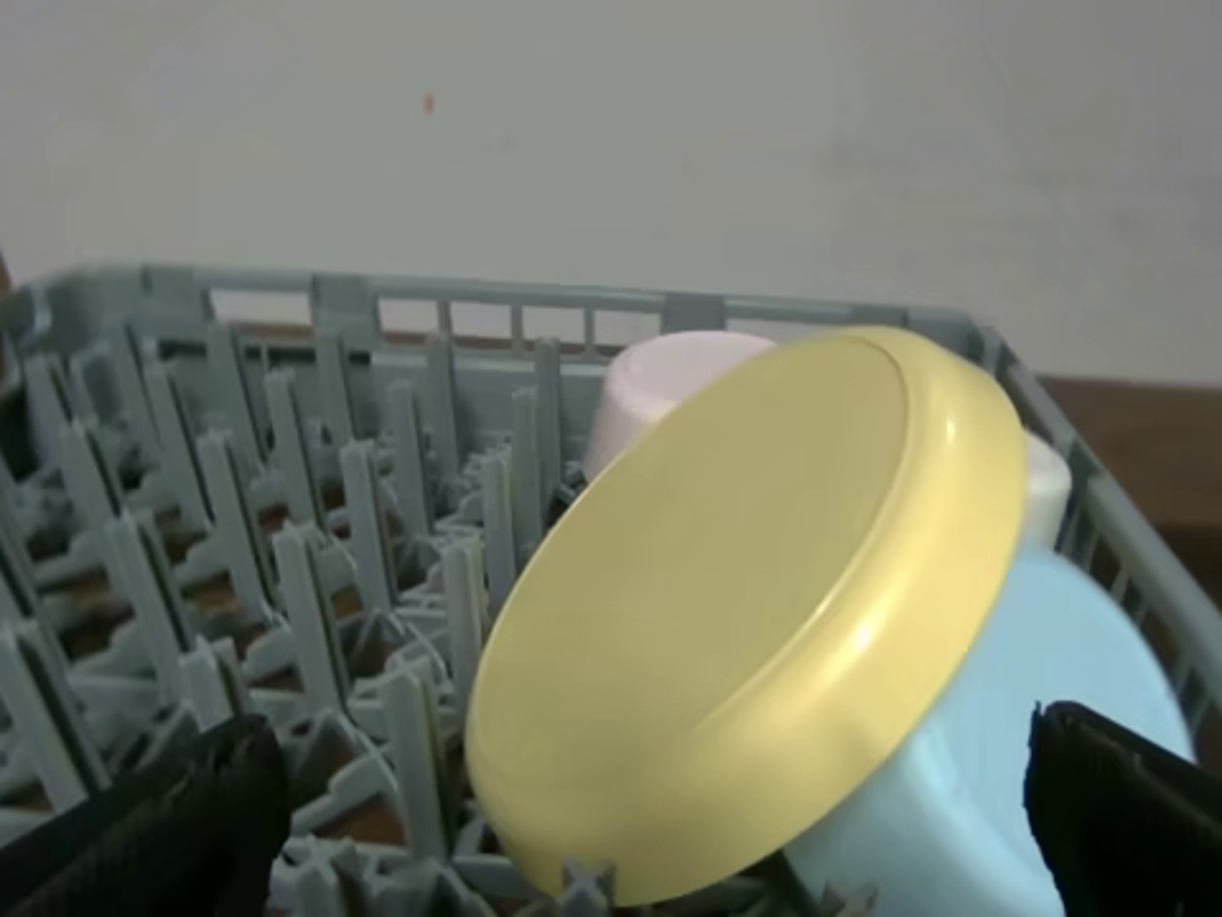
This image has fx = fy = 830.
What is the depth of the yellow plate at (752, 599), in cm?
19.9
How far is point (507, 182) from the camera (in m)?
0.569
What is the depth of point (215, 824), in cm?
8.0
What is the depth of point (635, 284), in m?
0.597
